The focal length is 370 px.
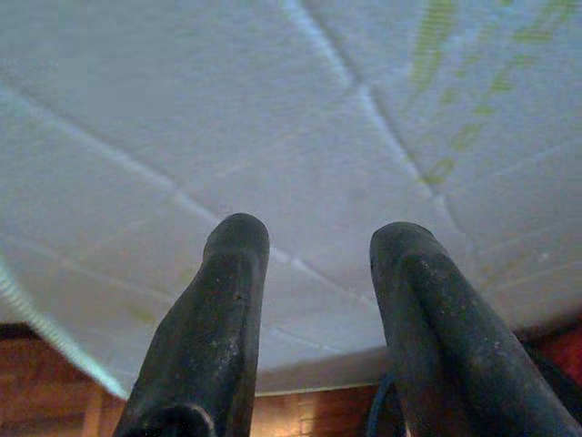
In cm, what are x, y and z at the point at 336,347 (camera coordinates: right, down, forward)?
(5.9, 16.3, 47.3)

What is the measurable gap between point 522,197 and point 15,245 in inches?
12.55

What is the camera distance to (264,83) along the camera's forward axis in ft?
0.49

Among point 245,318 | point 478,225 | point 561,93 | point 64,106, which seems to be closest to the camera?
point 245,318

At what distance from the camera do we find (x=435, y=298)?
0.07m

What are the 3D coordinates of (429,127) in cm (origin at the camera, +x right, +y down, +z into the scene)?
(6.8, -4.6, 17.8)

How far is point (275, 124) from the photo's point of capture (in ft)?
0.55

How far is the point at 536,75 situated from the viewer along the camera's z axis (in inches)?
6.30

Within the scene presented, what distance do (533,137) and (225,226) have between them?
0.602 ft

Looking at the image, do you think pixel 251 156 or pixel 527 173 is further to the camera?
pixel 527 173

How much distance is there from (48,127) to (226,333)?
142 mm

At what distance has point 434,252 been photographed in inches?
2.99

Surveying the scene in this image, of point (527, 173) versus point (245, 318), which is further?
point (527, 173)

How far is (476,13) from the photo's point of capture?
0.439 ft

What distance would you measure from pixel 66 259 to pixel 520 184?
29.2 cm

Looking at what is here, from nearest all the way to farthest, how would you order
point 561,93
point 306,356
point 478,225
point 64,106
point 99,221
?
1. point 64,106
2. point 561,93
3. point 99,221
4. point 478,225
5. point 306,356

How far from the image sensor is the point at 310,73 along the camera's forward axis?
0.15 m

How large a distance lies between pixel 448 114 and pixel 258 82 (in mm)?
92

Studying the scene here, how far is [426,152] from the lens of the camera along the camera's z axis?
0.634 ft

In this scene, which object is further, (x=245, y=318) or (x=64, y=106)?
(x=64, y=106)

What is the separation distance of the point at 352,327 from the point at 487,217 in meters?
0.21

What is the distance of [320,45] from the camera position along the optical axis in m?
0.14

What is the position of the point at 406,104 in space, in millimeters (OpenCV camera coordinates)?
(53, -53, 165)
